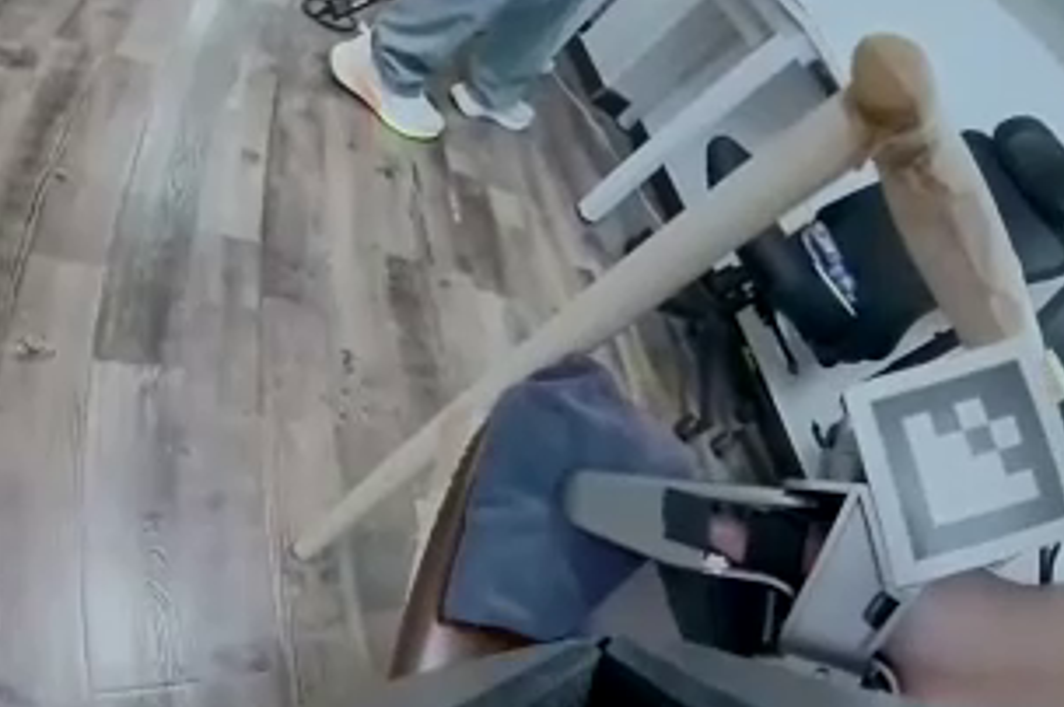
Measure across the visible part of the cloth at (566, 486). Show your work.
Real size ~ 12.1 cm
Edge pixels: (489, 626), (619, 393)
Size in pixels = sqrt((619 - 489)**2 + (626 - 393)**2) = 267 px
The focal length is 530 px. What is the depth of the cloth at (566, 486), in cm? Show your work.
Distance = focal length * real size / size in pixels = 530 * 12.1 / 267 = 24.0 cm
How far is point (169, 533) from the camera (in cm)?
45.0
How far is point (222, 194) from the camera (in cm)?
65.5
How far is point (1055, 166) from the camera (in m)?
0.991
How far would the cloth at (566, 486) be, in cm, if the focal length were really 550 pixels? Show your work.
Distance = focal length * real size / size in pixels = 550 * 12.1 / 267 = 24.9 cm
